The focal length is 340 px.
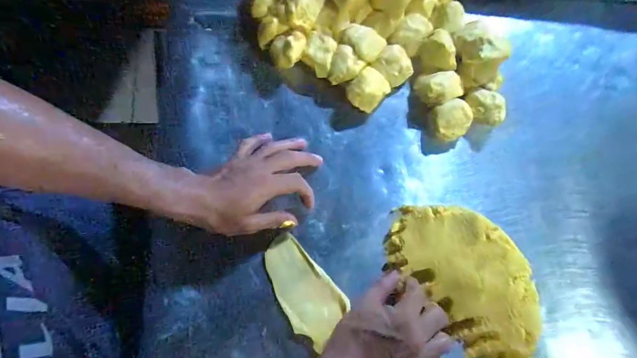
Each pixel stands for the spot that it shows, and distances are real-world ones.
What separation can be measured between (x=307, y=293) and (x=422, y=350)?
14.4 cm

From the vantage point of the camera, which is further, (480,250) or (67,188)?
(480,250)

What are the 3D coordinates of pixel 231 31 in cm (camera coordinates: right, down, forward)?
(-12.4, -21.0, 48.7)

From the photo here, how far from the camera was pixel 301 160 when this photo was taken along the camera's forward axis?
0.429 meters

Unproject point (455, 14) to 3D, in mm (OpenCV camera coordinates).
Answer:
(184, -223, 464)

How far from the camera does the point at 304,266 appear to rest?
1.426ft

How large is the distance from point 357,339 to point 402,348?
0.046m

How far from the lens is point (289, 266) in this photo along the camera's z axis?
1.426 ft

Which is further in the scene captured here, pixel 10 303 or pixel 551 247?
pixel 551 247

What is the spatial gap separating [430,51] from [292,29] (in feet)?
0.611

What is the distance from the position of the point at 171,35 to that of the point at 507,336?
613 millimetres

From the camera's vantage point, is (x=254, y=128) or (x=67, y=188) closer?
(x=67, y=188)

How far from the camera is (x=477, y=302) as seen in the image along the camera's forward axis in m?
0.404

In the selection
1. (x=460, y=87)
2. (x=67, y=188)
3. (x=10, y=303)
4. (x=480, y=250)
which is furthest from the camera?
(x=460, y=87)

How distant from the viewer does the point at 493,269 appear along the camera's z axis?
16.00 inches

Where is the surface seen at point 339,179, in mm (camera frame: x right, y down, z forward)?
(29, 1, 464)

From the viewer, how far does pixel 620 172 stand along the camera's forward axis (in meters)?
0.481

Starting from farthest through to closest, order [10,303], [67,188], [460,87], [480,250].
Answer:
[460,87]
[480,250]
[67,188]
[10,303]

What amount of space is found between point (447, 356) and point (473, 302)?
0.075 metres

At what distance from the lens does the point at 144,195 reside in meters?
0.342

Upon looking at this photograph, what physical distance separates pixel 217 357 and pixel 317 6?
45.2cm

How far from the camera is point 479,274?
409 millimetres

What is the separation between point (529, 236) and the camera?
0.459 meters
